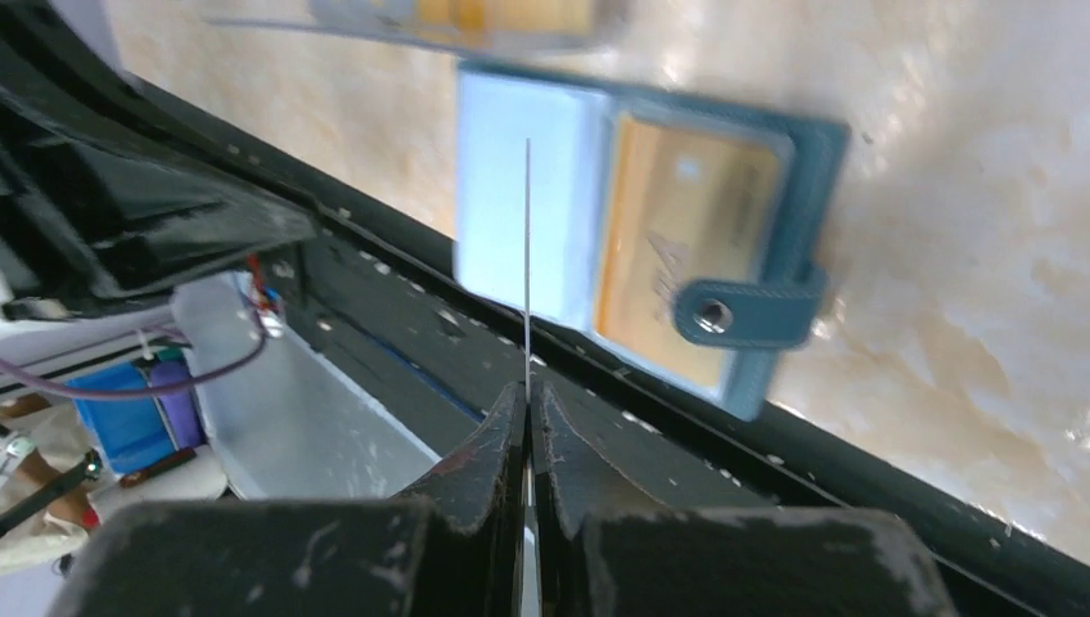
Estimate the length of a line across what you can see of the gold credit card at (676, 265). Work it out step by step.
True size ≈ 8.6 cm
Edge pixels: (657, 365), (702, 132)
Size in pixels = √((702 − 657)² + (365 − 132)²) = 237 px
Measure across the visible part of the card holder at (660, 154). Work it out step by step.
True size ≈ 10.0 cm
Edge pixels: (610, 351), (658, 90)
Size in pixels = √((658 − 610)² + (351 − 90)²) = 265 px
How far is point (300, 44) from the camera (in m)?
0.322
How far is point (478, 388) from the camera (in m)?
0.318
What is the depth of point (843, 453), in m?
0.188
